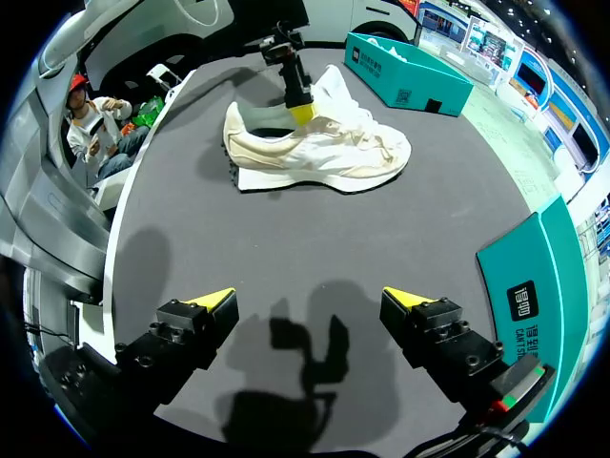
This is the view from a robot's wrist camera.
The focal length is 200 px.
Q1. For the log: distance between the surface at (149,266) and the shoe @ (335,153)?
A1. 0.316 m.

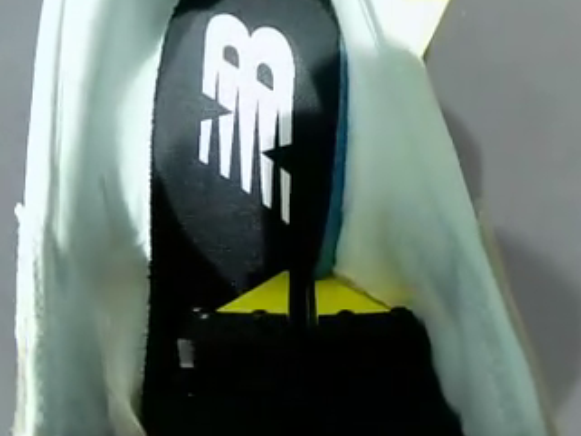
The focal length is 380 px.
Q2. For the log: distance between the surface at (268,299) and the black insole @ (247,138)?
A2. 0.046 m.

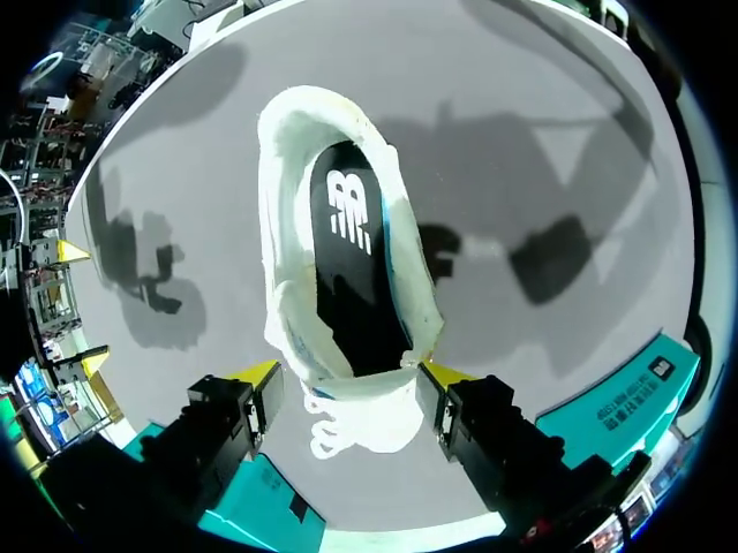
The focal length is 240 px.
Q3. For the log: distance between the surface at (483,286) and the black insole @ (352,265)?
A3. 0.123 m.

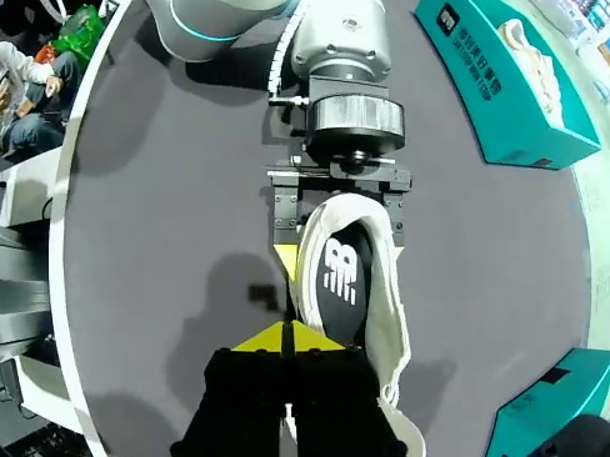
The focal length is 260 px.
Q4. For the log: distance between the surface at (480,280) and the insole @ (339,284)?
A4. 0.220 m.

